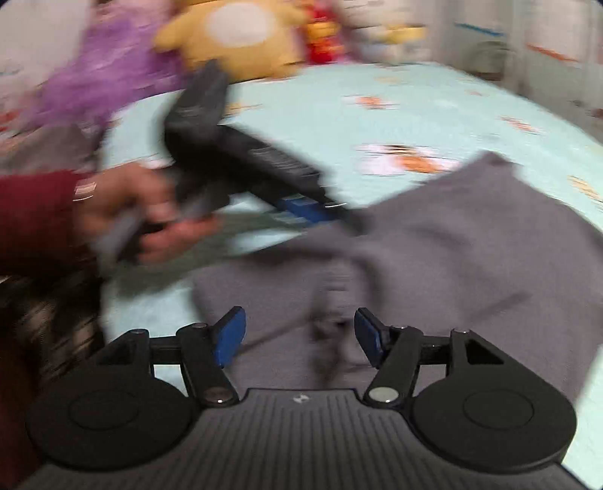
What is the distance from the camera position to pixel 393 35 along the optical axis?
3.368 feet

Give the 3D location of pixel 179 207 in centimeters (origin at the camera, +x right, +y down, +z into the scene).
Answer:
(-9.9, -3.1, 20.9)

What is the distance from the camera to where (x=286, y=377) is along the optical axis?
0.584 ft

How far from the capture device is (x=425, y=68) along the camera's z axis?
1112mm

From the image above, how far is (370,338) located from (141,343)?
0.083 meters

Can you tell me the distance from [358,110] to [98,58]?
0.898 m

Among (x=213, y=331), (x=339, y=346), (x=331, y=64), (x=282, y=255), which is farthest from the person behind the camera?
(x=331, y=64)

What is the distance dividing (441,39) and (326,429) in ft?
8.669

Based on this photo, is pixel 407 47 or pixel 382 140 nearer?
pixel 382 140

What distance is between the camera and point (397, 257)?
0.766ft

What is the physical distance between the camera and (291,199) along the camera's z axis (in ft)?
0.813

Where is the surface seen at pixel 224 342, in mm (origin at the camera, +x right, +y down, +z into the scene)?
(-30, 36, 99)

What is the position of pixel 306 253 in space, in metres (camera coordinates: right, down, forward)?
(0.002, 0.005, 0.235)

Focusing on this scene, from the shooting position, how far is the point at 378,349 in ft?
0.309

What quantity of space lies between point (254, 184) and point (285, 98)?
383mm

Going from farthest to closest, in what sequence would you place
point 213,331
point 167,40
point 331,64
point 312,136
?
point 331,64 > point 167,40 > point 312,136 > point 213,331

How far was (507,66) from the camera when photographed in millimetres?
1485

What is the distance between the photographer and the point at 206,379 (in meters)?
0.065

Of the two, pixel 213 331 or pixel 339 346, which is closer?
pixel 213 331

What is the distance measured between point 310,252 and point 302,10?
998 mm

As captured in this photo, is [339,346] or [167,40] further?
[167,40]

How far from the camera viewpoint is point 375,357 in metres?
0.096

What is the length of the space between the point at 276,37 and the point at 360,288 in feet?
3.046
